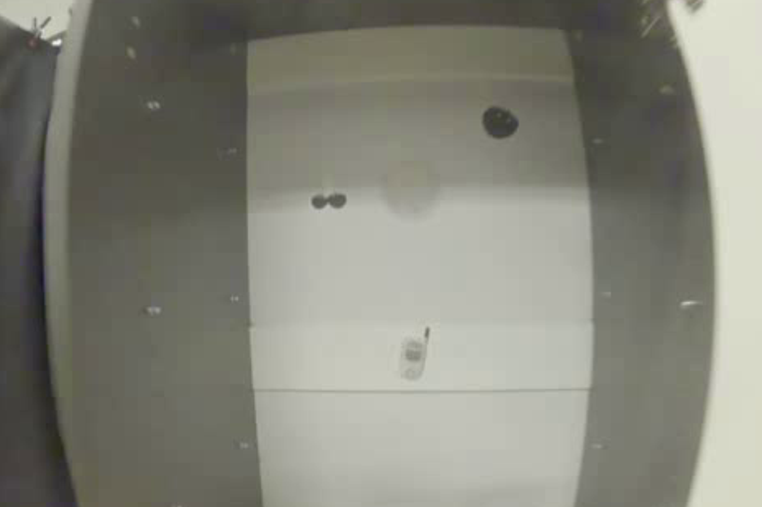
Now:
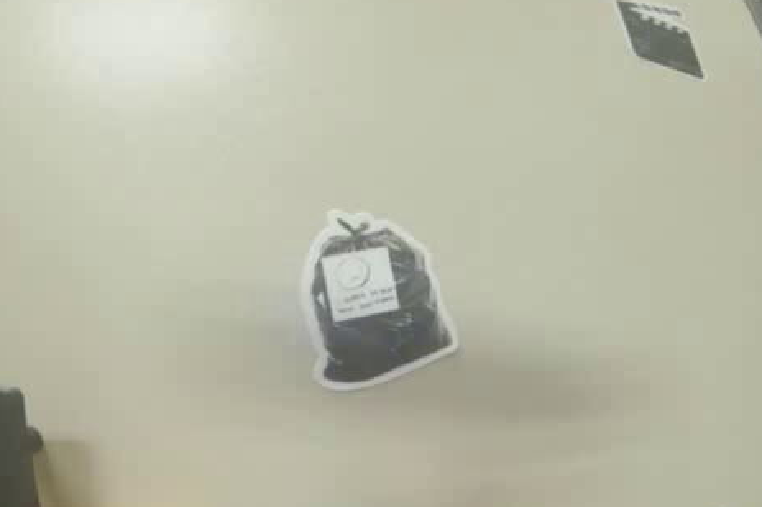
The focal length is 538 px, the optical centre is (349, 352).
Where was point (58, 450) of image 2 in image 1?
[114, 395]
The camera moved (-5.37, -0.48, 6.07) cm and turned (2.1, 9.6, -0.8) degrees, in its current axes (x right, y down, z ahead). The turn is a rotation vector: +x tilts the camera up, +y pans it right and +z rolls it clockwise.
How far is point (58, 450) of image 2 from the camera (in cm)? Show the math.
Match in image 1: (114, 395)
Lens distortion: too large to triangulate
Depth by eye ≈ 13.5 cm
